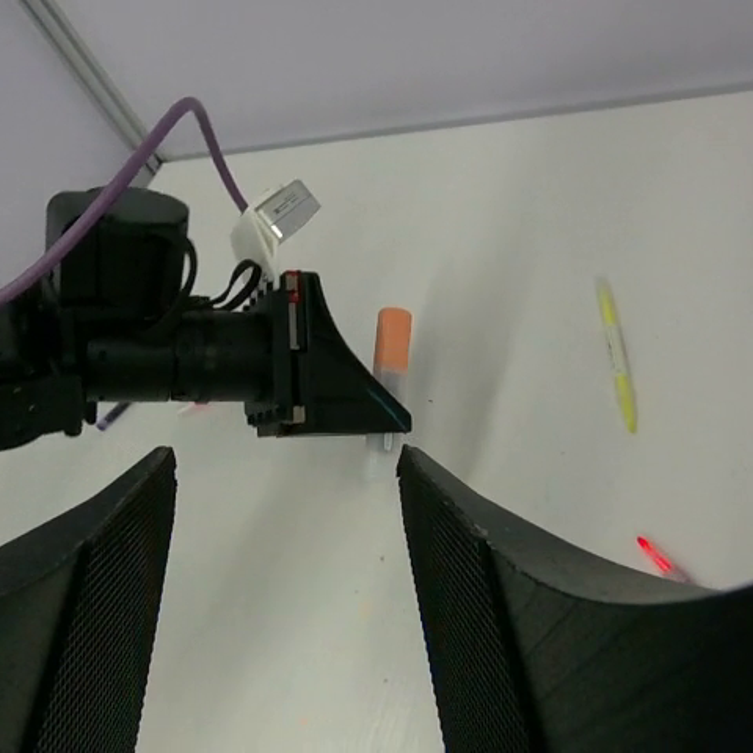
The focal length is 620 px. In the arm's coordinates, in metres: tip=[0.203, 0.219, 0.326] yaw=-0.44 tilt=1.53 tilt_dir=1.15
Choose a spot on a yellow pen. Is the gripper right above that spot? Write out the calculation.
Yellow pen: pixel (606, 305)
Going straight down, the gripper lands at: (507, 694)
Offset right in the picture ~ 0.137 m
Offset up in the picture ~ 0.271 m
Picture right, in the arm's axes = (cos(yaw), sin(yaw)) = (cos(-0.44), sin(-0.44)) = (0.905, -0.426)
Picture up, in the arm's axes = (-sin(yaw), cos(yaw)) = (0.426, 0.905)
Move = offset right * picture right + offset up * picture up = 0.137 * (0.905, -0.426) + 0.271 * (0.426, 0.905) = (0.239, 0.187) m
Target = tip + move = (0.203, 0.219) + (0.239, 0.187) = (0.442, 0.406) m
Length of the move = sqrt(0.239**2 + 0.187**2) = 0.303 m
Lined up (within 0.02 m)? 0.303 >= 0.02, so no
